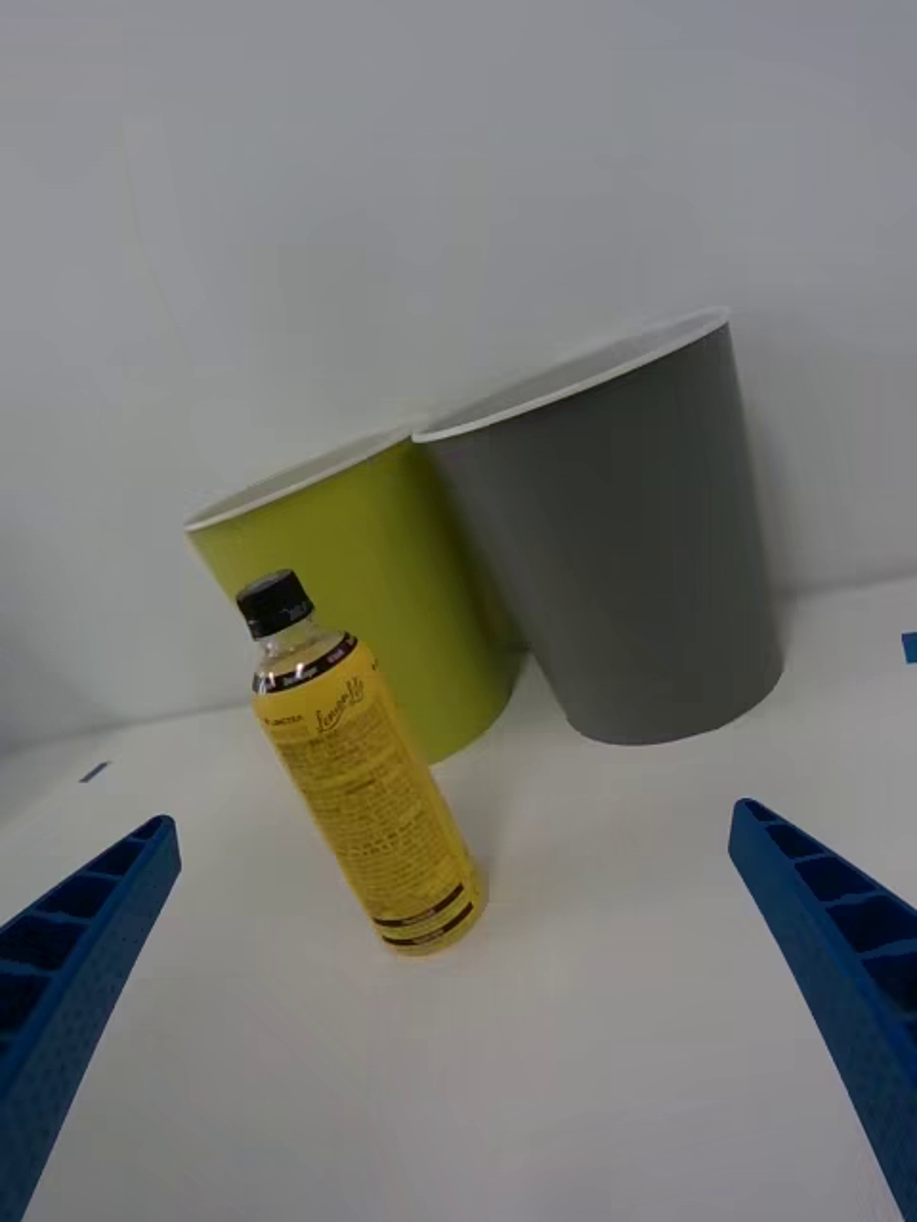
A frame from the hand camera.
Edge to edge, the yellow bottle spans 0.058 m.
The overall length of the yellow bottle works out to 0.209 m.
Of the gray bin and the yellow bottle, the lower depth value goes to the yellow bottle.
